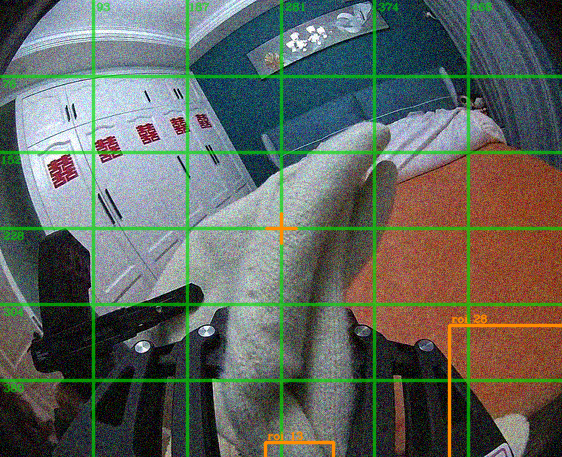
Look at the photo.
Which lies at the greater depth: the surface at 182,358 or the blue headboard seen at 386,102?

The blue headboard seen at 386,102.

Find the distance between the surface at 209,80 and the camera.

195 centimetres.

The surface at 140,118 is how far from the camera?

128 centimetres.

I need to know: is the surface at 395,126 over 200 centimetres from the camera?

Nope.

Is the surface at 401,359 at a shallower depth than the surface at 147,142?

Yep.

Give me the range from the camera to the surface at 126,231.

109 centimetres.

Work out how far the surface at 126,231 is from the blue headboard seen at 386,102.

224 centimetres.

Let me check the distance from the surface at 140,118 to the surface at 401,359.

195 centimetres.

